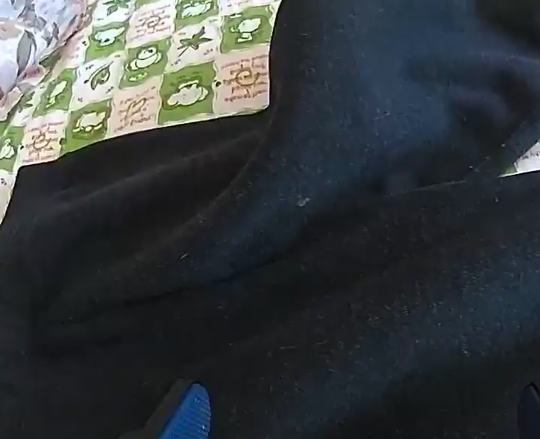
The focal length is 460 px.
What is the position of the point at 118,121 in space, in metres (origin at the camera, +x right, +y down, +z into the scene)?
(-0.107, -0.068, 0.304)

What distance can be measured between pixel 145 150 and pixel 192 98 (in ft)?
0.170

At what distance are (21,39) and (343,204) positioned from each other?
0.371m

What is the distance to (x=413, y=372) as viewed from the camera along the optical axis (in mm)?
163

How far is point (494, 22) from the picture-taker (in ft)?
0.893

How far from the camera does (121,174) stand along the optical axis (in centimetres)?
26.1

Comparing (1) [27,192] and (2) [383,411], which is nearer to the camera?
(2) [383,411]

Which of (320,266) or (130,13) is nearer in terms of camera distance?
(320,266)

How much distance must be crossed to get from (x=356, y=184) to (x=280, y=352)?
0.264 feet

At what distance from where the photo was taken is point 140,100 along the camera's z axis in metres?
0.308

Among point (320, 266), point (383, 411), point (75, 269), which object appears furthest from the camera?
point (75, 269)

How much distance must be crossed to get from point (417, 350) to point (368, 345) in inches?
0.75

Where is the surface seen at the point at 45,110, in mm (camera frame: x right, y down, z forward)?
(-182, -88, 330)

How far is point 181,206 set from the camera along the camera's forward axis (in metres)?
0.227

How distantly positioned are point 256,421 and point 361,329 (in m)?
0.056

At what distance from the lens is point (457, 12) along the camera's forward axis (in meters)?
0.267

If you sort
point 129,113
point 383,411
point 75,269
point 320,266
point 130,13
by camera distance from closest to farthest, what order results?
point 383,411
point 320,266
point 75,269
point 129,113
point 130,13

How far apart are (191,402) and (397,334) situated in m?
0.093

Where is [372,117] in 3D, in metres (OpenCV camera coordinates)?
(0.045, -0.046, 0.200)

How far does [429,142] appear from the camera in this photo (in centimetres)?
22.2

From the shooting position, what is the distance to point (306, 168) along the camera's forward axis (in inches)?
7.60

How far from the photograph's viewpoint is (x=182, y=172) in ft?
0.766

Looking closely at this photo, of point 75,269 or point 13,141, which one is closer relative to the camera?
point 75,269
